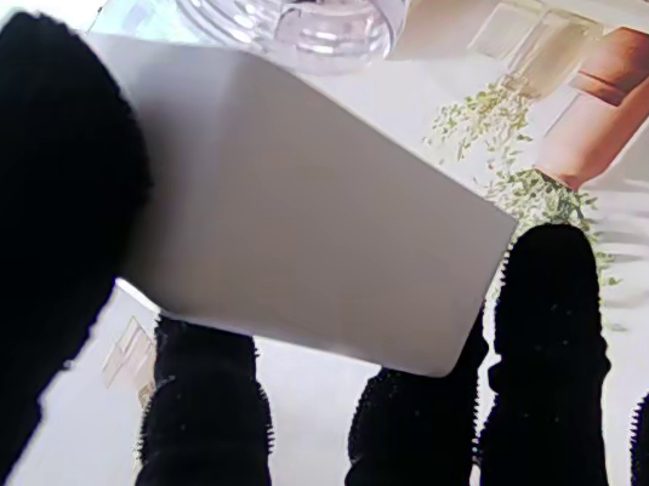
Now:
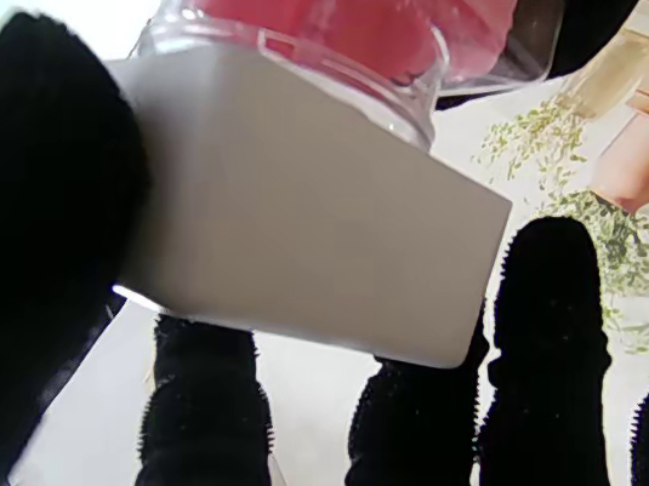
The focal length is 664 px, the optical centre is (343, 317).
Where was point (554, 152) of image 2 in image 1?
[502, 132]
